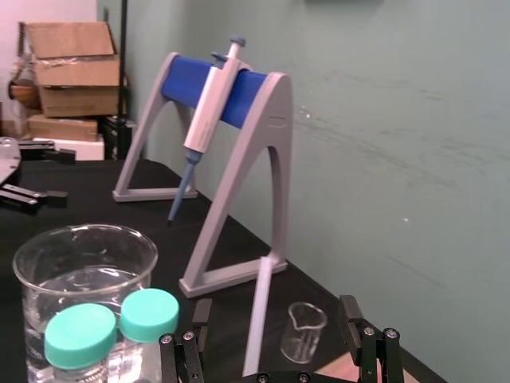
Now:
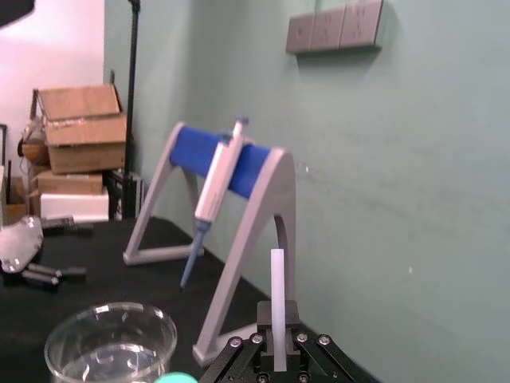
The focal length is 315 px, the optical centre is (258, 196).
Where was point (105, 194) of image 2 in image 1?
[100, 141]
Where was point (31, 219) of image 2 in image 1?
[7, 140]
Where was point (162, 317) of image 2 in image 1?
[140, 237]
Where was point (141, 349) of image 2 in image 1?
[121, 273]
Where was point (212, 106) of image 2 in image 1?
[211, 47]
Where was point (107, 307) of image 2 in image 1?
[84, 227]
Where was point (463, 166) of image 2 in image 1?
[474, 112]
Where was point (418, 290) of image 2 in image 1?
[412, 241]
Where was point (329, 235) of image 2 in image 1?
[326, 185]
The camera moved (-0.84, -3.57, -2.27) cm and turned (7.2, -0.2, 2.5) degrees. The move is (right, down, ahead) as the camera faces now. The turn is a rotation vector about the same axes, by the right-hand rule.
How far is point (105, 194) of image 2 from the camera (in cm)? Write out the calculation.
In image 1: (100, 141)
Lens distortion: small
With the camera's turn undone = (100, 141) rotated by (-7.2, 0.2, -2.5) degrees = (102, 188)
Disparity in y = 188 - 194 = -6 px, too small to triangulate
Estimated depth ~ 176.1 cm
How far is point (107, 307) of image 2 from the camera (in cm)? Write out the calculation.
In image 1: (84, 227)
Lens distortion: small
With the camera's turn undone = (84, 227) rotated by (-7.2, 0.2, -2.5) degrees = (84, 275)
Disparity in y = 275 - 307 = -32 px
Pixels from centre = 275 - 196 = 79 px
Depth = (focal length * move down - pixels from centre * move ahead) / disparity = (315 * (-3.57) - 79 * (-2.27)) / (-32) = (-1124.55 - (-179.33)) / (-32) = -945.22 / (-32) = 29.5 cm
